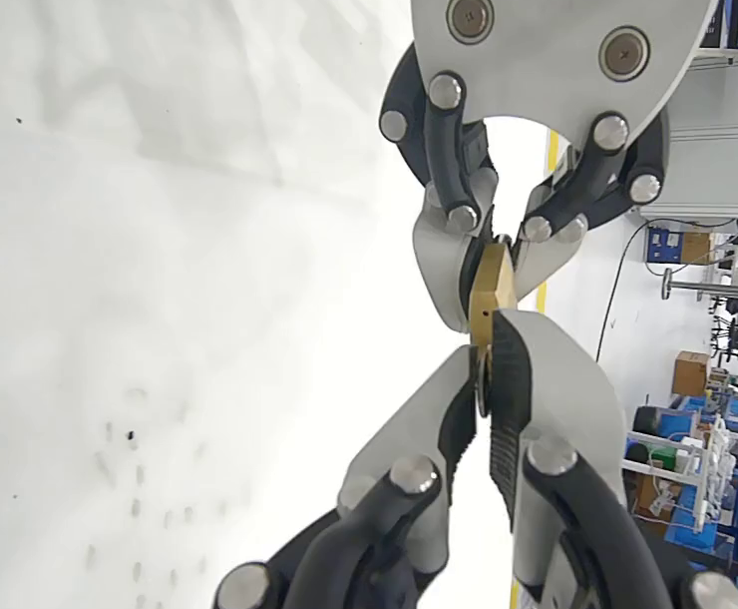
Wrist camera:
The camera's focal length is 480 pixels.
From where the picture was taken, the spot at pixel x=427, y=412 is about 10.0 cm away.
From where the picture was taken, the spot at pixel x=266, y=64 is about 24.4 cm away.
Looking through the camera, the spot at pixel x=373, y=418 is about 31.8 cm away.
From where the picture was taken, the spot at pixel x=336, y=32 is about 27.0 cm away.
